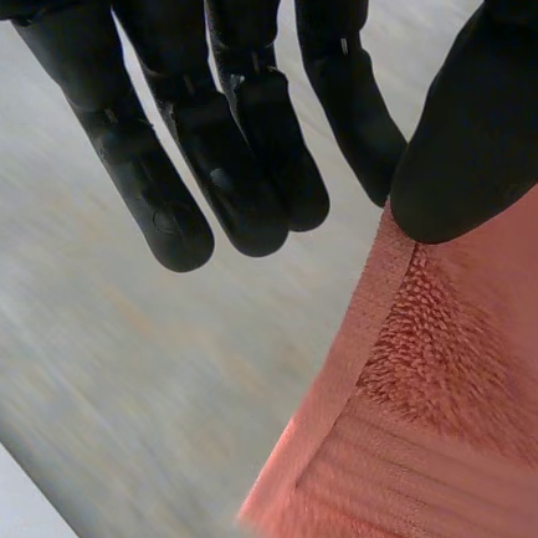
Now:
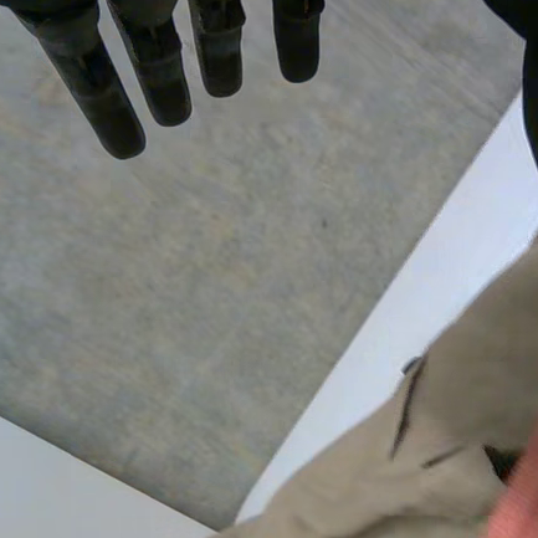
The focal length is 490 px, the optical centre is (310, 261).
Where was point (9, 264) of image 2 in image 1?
[227, 510]
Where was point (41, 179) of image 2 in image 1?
[269, 436]
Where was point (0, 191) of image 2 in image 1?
[234, 442]
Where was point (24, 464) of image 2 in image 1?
out of view
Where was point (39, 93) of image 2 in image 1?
[281, 363]
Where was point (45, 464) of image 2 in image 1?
out of view
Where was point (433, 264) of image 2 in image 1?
out of view
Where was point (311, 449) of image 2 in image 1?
out of view
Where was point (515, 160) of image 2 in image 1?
out of view
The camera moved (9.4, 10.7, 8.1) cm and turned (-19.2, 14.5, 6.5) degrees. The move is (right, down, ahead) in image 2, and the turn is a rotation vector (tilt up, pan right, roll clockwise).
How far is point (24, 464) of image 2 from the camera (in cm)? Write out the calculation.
In image 1: out of view, so can't triangulate
Estimated depth ≈ 48.0 cm
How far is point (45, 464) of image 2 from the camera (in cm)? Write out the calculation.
In image 1: out of view, so can't triangulate
Estimated depth ≈ 49.3 cm
